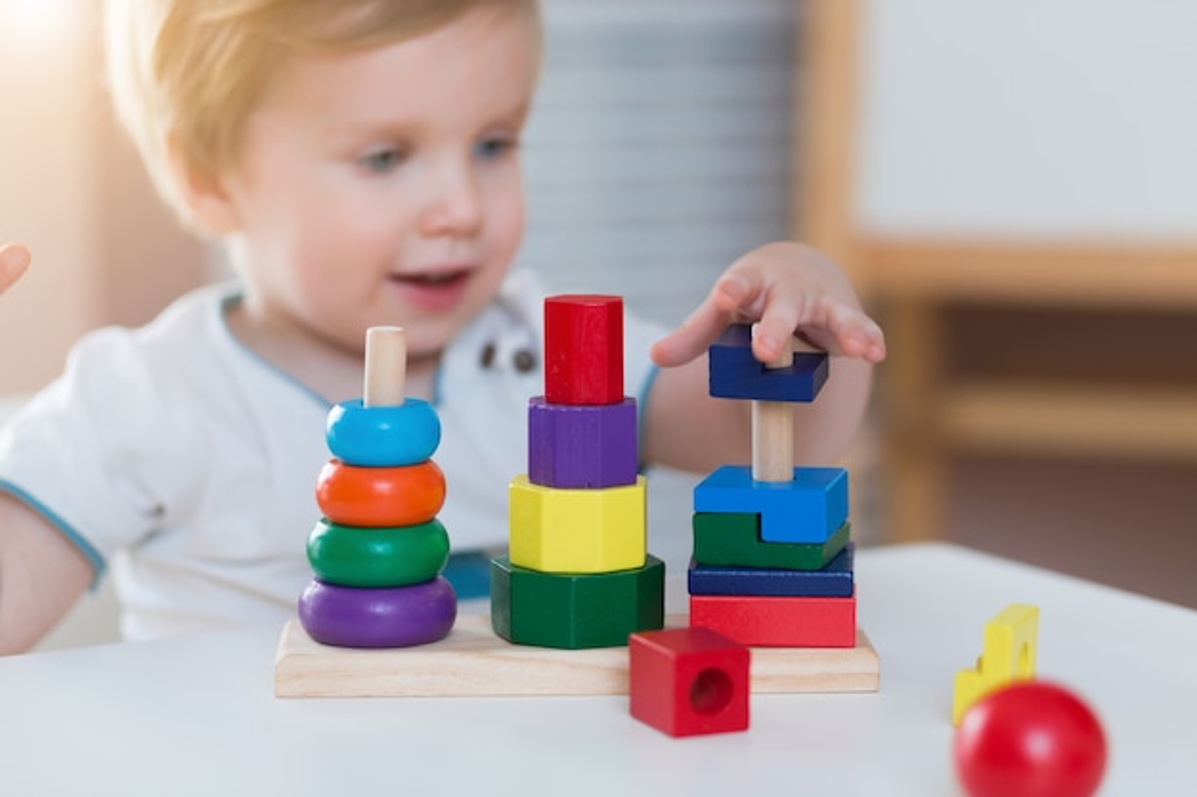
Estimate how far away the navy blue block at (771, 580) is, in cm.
101.2
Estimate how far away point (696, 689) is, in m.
0.953
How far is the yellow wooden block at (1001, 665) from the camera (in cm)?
95.6
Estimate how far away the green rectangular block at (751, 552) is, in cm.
101.5
